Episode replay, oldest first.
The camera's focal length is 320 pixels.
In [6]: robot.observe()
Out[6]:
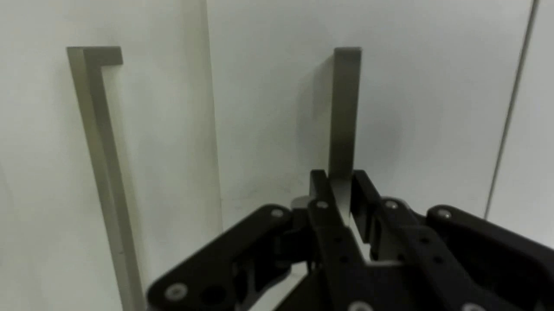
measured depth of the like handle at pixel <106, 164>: 239 mm
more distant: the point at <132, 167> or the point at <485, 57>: The point at <132, 167>
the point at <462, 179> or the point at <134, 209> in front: The point at <462, 179>
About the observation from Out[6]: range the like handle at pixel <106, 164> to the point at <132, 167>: 36 mm
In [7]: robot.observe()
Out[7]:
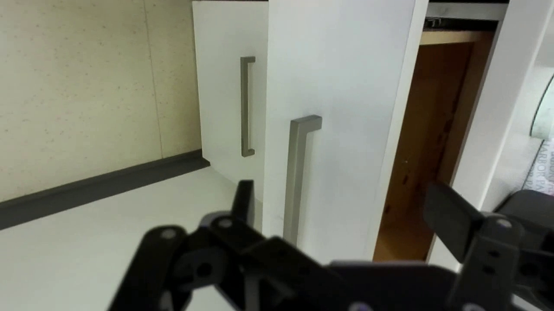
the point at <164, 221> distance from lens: 734 mm
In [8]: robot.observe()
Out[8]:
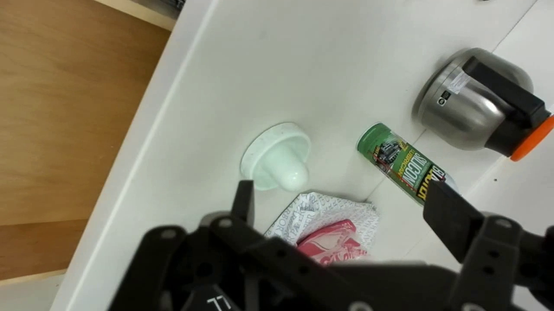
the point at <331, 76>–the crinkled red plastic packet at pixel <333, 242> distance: 396 mm
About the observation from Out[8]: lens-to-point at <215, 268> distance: 116 mm
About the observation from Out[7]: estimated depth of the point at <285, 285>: 80 mm
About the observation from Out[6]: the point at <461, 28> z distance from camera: 167 mm
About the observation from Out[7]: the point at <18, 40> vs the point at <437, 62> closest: The point at <437, 62>
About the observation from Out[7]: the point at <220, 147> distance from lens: 940 mm
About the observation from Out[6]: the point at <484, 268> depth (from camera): 106 mm
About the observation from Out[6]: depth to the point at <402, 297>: 83 mm
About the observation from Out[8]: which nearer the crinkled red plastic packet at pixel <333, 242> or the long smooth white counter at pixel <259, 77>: The long smooth white counter
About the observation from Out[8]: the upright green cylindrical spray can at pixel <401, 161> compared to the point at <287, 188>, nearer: The point at <287, 188>
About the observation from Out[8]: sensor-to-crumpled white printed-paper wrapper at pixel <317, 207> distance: 574 mm
